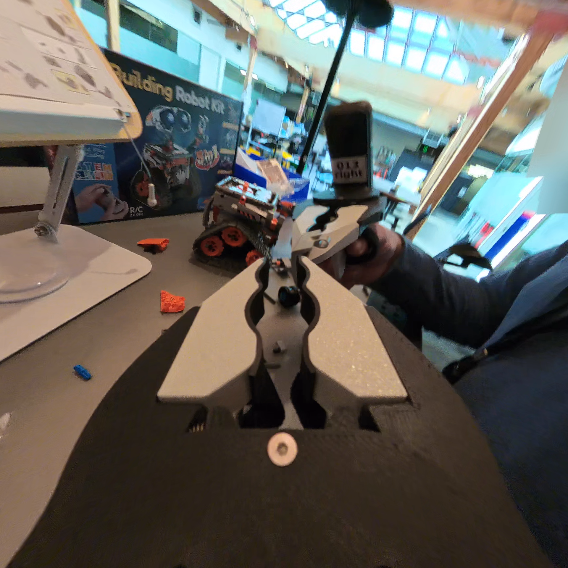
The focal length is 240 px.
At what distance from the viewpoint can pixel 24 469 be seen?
0.153 meters

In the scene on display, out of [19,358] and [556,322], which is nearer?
[19,358]

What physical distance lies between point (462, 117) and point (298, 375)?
6554 millimetres

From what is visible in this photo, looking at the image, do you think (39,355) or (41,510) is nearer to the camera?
(41,510)

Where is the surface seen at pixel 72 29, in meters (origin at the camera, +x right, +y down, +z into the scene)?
(-0.216, -0.259, 0.243)

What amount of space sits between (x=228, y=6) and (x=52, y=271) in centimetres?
698.5

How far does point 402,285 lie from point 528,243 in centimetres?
436.4

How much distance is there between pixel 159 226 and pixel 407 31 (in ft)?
19.734

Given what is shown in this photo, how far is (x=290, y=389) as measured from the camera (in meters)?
0.257

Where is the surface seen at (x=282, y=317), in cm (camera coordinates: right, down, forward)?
(-0.2, 4.8, 34.5)

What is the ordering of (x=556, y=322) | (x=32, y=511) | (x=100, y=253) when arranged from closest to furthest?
(x=32, y=511), (x=556, y=322), (x=100, y=253)

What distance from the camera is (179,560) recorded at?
0.120ft

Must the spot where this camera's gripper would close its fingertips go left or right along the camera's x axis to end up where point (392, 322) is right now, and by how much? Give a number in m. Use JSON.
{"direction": "right", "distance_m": 0.170}

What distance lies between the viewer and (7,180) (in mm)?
401

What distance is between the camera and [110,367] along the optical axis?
0.715ft

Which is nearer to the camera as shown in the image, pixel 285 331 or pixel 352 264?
pixel 352 264

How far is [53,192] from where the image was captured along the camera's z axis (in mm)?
276

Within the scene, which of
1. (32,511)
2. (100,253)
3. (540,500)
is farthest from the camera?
(100,253)

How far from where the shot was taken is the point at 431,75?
4.584 meters

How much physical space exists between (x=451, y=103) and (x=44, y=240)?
21.762ft

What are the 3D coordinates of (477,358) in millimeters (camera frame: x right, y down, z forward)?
(223, 86, 275)

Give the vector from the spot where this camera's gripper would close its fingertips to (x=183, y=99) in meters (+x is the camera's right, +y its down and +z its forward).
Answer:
(-0.166, -0.288, 0.241)

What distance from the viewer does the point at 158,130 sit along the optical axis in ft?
1.262

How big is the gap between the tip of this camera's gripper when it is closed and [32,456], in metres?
0.212

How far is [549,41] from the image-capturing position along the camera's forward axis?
2.531 m

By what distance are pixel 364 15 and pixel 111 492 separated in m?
1.884

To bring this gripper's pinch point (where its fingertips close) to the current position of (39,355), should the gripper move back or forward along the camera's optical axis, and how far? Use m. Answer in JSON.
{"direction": "forward", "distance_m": 0.056}
